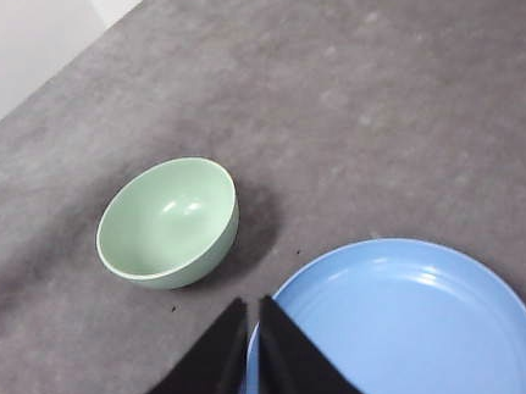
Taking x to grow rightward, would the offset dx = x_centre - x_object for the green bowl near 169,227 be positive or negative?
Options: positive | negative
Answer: positive
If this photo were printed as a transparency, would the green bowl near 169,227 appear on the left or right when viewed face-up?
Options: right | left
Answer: left
